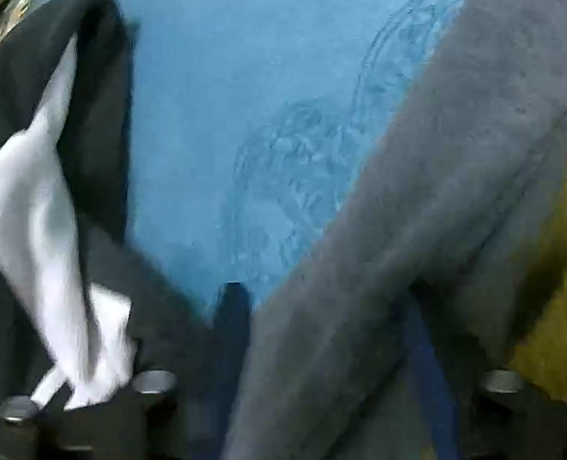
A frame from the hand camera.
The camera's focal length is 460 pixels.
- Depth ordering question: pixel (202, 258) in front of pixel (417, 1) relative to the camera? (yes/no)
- no
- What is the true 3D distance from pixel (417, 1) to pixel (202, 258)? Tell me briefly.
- Roughly 6.3 in.
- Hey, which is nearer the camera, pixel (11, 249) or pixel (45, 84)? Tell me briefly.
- Pixel (11, 249).
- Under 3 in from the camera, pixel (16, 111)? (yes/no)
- no
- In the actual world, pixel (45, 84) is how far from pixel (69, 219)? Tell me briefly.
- About 3.1 in, straight-line.
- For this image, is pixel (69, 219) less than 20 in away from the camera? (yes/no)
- yes
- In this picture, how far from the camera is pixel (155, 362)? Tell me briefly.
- 8.3 in.
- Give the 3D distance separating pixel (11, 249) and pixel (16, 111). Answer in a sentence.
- My estimate is 2.9 in.
